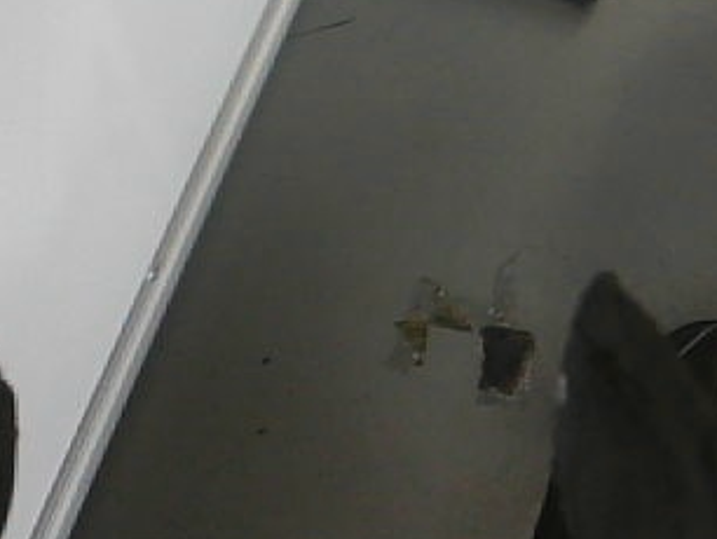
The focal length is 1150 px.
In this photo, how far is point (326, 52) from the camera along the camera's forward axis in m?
1.190

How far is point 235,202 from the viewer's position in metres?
1.135

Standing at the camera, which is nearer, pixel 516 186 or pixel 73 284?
pixel 73 284

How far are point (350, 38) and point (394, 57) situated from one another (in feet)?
0.169

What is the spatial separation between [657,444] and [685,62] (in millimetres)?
1150

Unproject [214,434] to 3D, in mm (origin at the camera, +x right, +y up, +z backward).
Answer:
(-132, -149, -1067)

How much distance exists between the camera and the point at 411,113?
1.168 metres

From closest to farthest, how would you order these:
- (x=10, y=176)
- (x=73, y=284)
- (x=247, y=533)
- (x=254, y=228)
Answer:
(x=10, y=176)
(x=73, y=284)
(x=247, y=533)
(x=254, y=228)

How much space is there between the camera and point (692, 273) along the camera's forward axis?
111.6 centimetres

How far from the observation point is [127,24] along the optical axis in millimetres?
435

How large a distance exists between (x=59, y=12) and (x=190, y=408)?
0.705 metres

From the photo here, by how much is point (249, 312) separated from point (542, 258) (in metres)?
0.284

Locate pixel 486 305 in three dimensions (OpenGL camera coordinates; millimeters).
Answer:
(120, -33, -1108)

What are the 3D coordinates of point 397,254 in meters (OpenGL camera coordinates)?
(0.037, 0.015, -1.122)

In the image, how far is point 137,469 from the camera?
105.4cm

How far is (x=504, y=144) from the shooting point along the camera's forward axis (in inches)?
45.58

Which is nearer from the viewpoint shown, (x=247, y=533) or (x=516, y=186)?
(x=247, y=533)

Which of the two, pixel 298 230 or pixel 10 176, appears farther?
pixel 298 230

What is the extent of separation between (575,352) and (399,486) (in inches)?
37.82

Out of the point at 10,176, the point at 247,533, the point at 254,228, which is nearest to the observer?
the point at 10,176

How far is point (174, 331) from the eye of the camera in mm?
1094

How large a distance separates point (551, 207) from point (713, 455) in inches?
41.79

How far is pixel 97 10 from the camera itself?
0.420m
